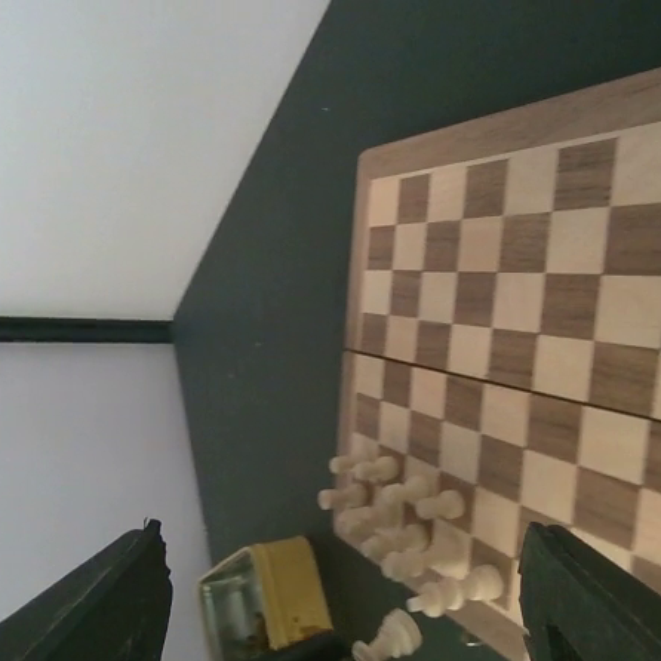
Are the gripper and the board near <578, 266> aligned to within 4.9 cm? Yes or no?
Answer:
no
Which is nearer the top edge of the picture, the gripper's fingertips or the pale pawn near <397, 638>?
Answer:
the gripper's fingertips
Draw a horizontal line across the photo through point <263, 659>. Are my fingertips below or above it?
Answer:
above
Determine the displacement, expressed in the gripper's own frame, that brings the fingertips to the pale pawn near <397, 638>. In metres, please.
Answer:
0.02 m right, then 0.13 m down, then 0.08 m forward
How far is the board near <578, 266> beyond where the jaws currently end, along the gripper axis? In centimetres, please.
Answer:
19 cm
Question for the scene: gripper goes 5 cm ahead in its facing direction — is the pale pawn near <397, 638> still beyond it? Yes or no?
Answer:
yes
